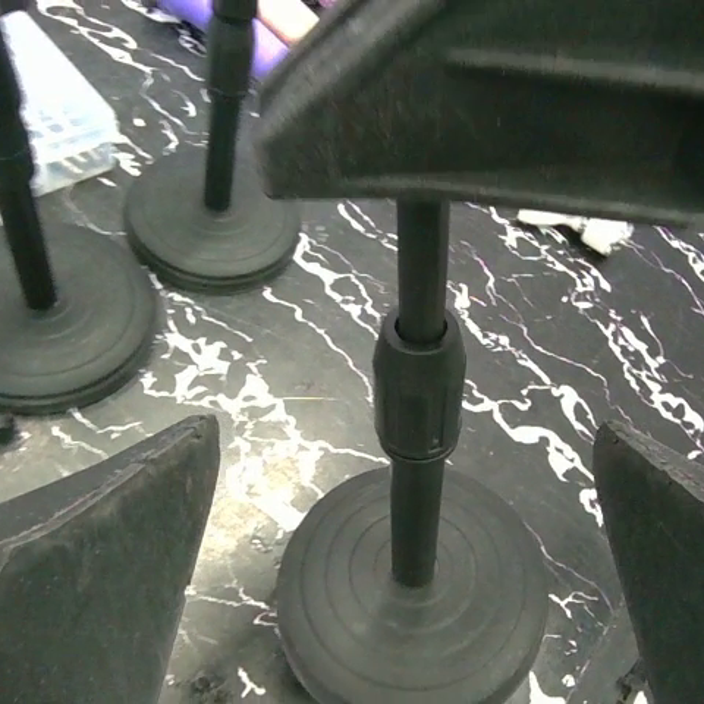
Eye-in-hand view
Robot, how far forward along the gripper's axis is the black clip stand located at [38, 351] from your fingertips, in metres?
0.126 metres

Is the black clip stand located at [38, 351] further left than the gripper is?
yes

